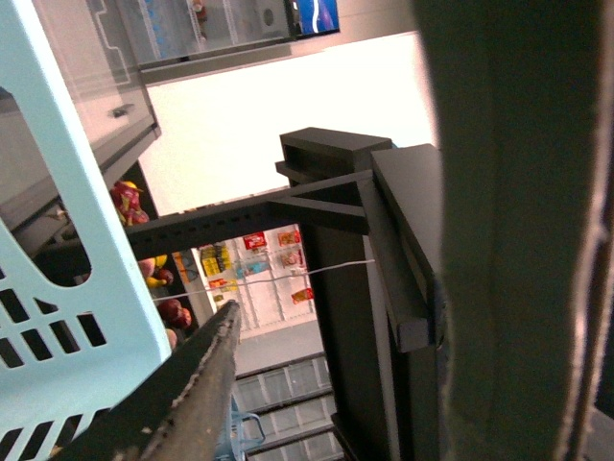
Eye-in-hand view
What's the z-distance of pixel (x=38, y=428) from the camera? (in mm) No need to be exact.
About 216 mm.
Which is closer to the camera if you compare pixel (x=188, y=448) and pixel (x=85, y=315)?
Pixel (x=188, y=448).
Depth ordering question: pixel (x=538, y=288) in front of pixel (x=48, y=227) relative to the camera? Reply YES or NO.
YES.
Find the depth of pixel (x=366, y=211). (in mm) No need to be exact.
About 549 mm.
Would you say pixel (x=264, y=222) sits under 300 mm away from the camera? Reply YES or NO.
NO.
